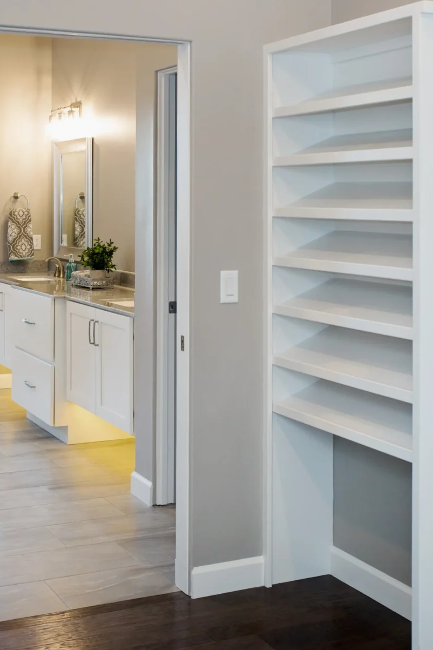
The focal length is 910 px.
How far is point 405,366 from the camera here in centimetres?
300

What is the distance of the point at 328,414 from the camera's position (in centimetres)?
327

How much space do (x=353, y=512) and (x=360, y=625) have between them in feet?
1.48

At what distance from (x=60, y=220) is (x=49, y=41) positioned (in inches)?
58.0

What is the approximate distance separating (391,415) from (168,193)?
5.81 feet

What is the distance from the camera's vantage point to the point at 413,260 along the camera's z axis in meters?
2.72

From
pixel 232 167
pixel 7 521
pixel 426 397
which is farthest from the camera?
pixel 7 521

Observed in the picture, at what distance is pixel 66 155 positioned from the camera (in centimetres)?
674

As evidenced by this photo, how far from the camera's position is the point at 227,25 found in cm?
335

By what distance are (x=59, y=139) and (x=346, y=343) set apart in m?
4.21

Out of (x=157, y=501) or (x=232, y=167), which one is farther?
(x=157, y=501)

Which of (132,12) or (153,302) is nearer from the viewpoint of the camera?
(132,12)

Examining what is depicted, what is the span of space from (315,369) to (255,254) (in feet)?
1.77

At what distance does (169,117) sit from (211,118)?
3.40ft

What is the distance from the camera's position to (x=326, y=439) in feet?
12.0

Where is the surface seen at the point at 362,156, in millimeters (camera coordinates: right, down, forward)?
(470, -543, 2919)

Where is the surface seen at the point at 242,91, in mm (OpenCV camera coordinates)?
(101, -888, 3403)

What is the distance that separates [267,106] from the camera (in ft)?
11.2

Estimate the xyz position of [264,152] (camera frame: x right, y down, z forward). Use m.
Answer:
(0.18, -0.66, 3.47)

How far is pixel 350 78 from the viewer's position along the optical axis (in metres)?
3.42

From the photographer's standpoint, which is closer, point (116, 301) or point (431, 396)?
point (431, 396)

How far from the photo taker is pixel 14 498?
459 cm

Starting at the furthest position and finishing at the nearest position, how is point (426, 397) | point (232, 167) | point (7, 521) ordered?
point (7, 521)
point (232, 167)
point (426, 397)
